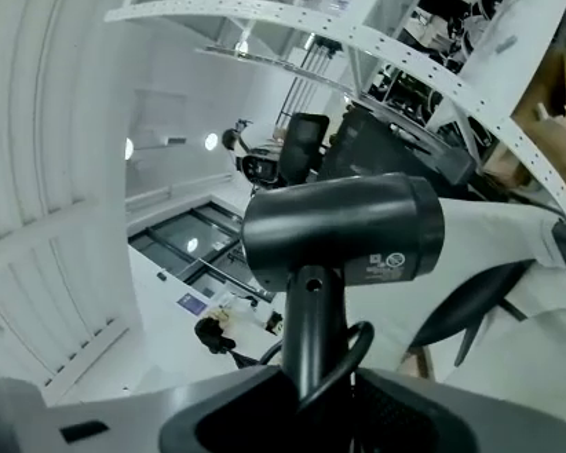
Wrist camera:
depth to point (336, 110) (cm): 566
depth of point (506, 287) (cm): 31
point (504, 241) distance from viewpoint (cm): 19
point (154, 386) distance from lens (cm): 168
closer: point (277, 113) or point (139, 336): point (139, 336)
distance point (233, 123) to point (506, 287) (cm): 744
